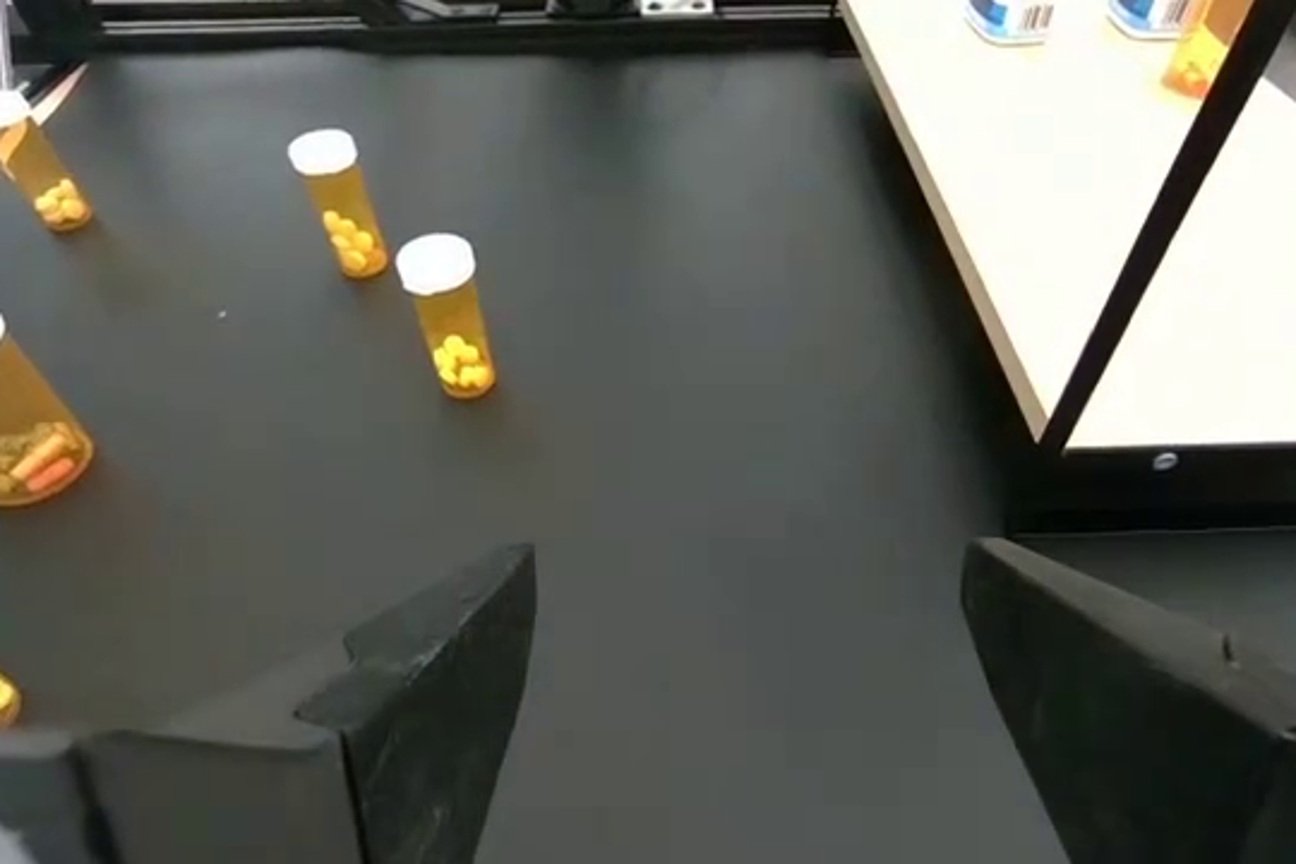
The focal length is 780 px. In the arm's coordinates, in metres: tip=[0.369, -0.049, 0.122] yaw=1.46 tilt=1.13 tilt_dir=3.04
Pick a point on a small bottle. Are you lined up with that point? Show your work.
Small bottle: at (1, 121)
Going straight down, the gripper lands at: (723, 850)
Offset right in the image ≈ -0.326 m
Offset up in the image ≈ 0.289 m
Image right, in the arm's axes = (cos(yaw), sin(yaw)) = (cos(1.46), sin(1.46)) = (0.111, 0.994)
Image up, in the arm's axes = (-sin(yaw), cos(yaw)) = (-0.994, 0.111)
Move = offset right · image right + offset up · image up = -0.326 · (0.111, 0.994) + 0.289 · (-0.994, 0.111) = (-0.323, -0.292) m
Goal = tip + move = (0.369, -0.049) + (-0.323, -0.292) = (0.046, -0.341) m
Length of the move = √((-0.323)² + (-0.292)²) = 0.435 m
Lined up (within 0.02 m)? 0.435 ≥ 0.02, so no
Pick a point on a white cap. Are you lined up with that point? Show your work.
White cap: at (438, 265)
Going straight down, the gripper lands at: (723, 850)
Offset right in the image ≈ -0.097 m
Offset up in the image ≈ 0.171 m
Image right, in the arm's axes = (cos(yaw), sin(yaw)) = (cos(1.46), sin(1.46)) = (0.111, 0.994)
Image up, in the arm's axes = (-sin(yaw), cos(yaw)) = (-0.994, 0.111)
Move = offset right · image right + offset up · image up = -0.097 · (0.111, 0.994) + 0.171 · (-0.994, 0.111) = (-0.181, -0.077) m
Goal = tip + move = (0.369, -0.049) + (-0.181, -0.077) = (0.188, -0.126) m
Length of the move = √((-0.181)² + (-0.077)²) = 0.197 m
Lined up (within 0.02 m)? 0.197 ≥ 0.02, so no
